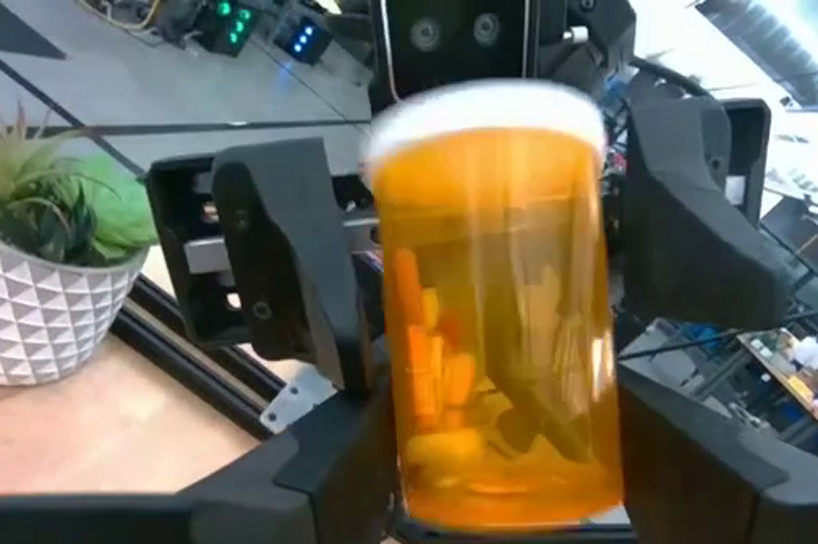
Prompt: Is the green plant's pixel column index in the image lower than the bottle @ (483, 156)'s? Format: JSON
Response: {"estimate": "yes"}

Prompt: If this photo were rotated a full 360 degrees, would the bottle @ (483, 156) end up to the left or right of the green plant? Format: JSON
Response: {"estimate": "right"}

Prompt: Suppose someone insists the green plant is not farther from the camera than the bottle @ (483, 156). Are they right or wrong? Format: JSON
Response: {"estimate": "wrong"}

